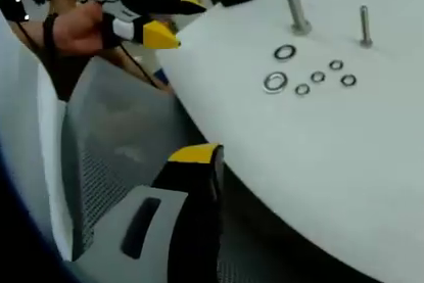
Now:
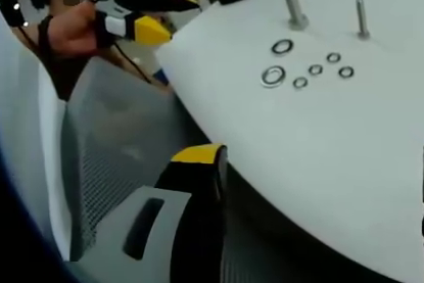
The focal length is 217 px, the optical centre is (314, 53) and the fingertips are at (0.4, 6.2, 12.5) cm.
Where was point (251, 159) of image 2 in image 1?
[250, 162]
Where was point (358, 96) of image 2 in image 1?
[359, 104]
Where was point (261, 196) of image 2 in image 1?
[259, 203]
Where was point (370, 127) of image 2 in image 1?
[371, 136]
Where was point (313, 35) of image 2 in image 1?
[316, 41]
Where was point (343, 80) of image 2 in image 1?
[345, 88]
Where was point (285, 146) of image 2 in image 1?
[286, 154]
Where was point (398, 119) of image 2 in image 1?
[400, 128]
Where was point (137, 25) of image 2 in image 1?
[145, 29]
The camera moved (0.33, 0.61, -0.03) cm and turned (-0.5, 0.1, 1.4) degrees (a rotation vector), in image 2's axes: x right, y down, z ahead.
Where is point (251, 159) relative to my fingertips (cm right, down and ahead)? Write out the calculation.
Match in image 1: (250, 162)
Lens distortion: too large to triangulate
Depth ≈ 20.0 cm
Right of the camera ≈ -6.5 cm
Down from the camera ≈ 11.2 cm
Offset = (right, down, depth) − fingertips = (-6.5, 11.2, 20.0) − (0.4, 6.2, 12.5) = (-6.9, 5.0, 7.5) cm
Would the fingertips close on that exact spot? no
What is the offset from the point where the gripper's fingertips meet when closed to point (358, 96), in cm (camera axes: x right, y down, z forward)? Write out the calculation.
Match in image 1: (359, 104)
Lens distortion: small
Corrected for the turn = (359, 104) rotated by (0.5, -0.1, -1.4) degrees = (360, 101)
Parallax in y = 101 − 96 = 5 px, too small to triangulate
Depth ≈ 23.2 cm
Right of the camera ≈ 4.8 cm
Down from the camera ≈ 4.8 cm
Offset = (right, down, depth) − fingertips = (4.8, 4.8, 23.2) − (0.4, 6.2, 12.5) = (4.4, -1.4, 10.7) cm
Would the fingertips close on that exact spot? no
